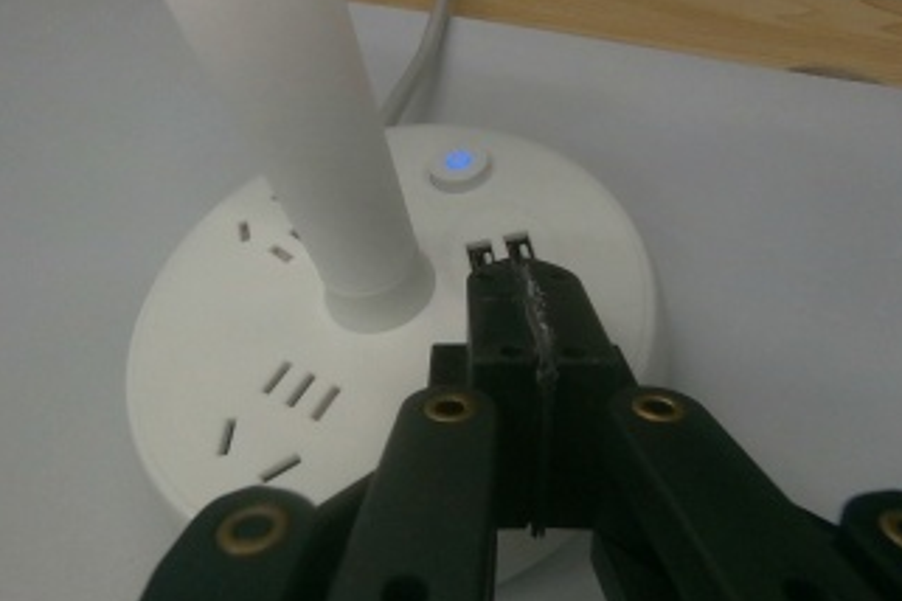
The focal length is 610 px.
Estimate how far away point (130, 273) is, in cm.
19.1
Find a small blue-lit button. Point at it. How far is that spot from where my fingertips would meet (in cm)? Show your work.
Where the fingertips would meet: at (504, 327), depth ≈ 11.2 cm
Small blue-lit button: at (459, 169), depth ≈ 14.9 cm
Forward = object depth - fingertip depth = 14.9 - 11.2 = 3.7 cm
Right of the fingertips ≈ -0.8 cm
Down from the fingertips ≈ -3.6 cm
Total distance = √(forward² + right² + down²) = √(3.7² + (-0.8)² + (-3.6)²) = 5.2 cm
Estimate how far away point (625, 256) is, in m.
0.130
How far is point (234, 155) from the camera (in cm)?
22.1
